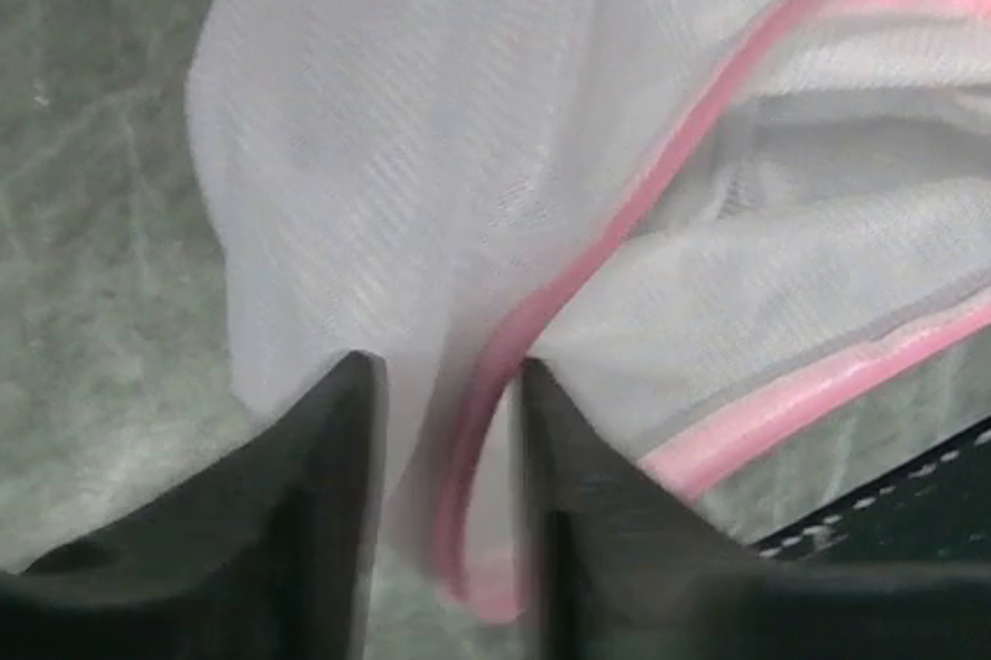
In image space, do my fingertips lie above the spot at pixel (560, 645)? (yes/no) yes
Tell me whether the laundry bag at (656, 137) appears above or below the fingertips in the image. above
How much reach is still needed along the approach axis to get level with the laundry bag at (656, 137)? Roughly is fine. around 2 inches
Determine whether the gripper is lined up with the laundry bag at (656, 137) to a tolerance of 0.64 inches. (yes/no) no
